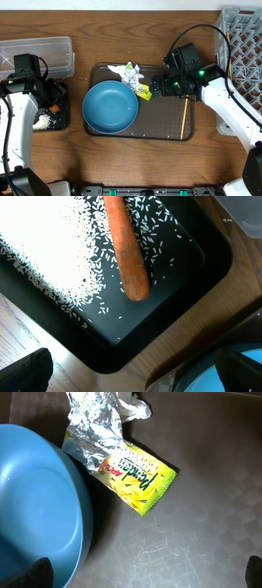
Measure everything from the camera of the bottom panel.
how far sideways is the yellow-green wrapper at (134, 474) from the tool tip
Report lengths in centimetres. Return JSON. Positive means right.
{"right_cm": -1.2}

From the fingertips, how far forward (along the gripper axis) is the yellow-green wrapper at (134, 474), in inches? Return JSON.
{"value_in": 5.2}

